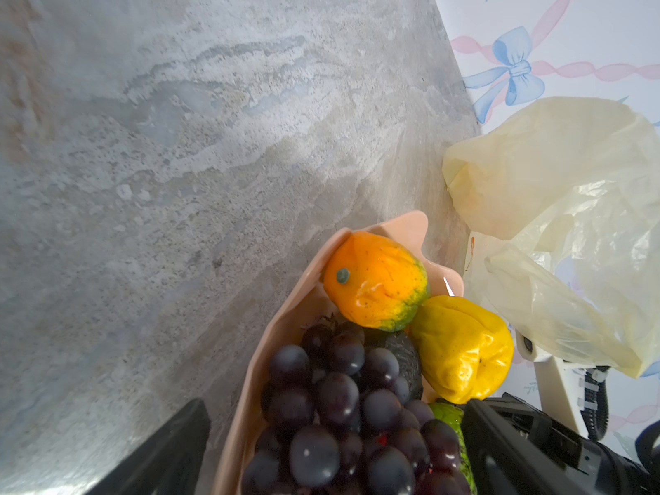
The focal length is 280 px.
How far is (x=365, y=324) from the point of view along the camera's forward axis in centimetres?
15.0

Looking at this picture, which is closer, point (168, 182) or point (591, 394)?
point (168, 182)

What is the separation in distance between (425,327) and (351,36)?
0.233 metres

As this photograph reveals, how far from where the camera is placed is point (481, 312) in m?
0.176

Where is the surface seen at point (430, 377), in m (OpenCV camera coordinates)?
(0.065, 0.078, 0.175)

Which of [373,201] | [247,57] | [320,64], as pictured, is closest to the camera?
[247,57]

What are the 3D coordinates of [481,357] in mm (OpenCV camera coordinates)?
(95, 65, 169)

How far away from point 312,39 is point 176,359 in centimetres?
21.7

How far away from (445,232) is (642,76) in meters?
0.408

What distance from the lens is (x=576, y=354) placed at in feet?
0.748

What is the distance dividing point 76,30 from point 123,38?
1.6 cm

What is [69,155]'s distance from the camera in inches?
4.46

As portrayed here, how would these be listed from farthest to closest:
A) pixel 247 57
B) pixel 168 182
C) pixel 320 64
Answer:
pixel 320 64, pixel 247 57, pixel 168 182

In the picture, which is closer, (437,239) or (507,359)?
(507,359)

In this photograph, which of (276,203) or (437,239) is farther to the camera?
(437,239)

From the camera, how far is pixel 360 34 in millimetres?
251

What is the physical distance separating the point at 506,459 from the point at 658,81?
665 mm

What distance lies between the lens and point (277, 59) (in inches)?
7.28

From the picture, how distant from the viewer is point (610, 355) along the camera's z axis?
218mm

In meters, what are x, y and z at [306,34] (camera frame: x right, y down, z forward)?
(-0.017, -0.144, 0.203)

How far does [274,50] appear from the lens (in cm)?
18.3

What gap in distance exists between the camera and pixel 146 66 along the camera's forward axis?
5.20 inches

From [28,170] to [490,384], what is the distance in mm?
252
